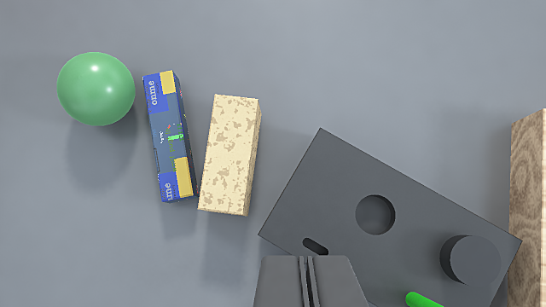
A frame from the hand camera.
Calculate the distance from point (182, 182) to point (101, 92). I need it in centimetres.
6.0

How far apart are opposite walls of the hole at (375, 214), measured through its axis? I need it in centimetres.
1.9

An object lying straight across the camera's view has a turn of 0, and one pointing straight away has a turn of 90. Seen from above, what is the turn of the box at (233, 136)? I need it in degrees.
83

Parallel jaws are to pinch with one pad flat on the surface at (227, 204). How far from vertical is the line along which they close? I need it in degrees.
0

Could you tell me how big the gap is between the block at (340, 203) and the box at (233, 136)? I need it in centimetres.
1.1

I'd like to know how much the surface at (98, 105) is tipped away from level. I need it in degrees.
48

